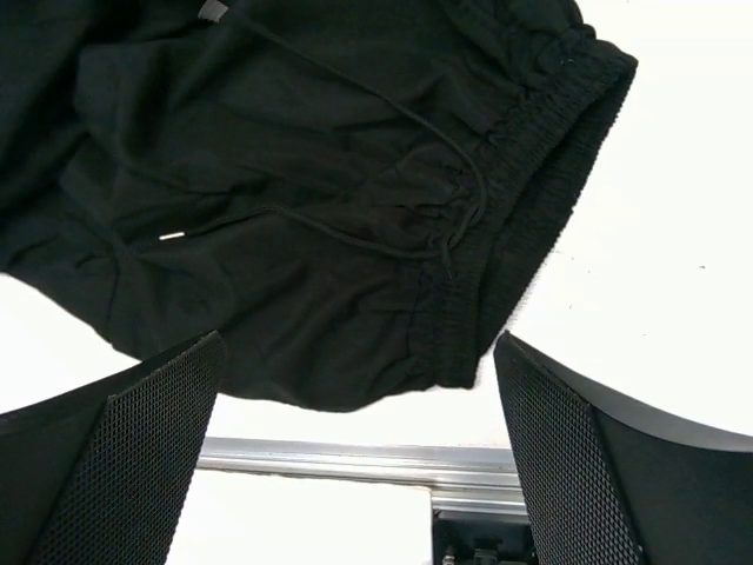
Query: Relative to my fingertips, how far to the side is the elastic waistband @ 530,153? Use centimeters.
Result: 8.8 cm to the right, approximately.
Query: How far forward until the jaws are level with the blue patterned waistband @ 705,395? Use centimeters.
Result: This image doesn't seem to have a blue patterned waistband in it.
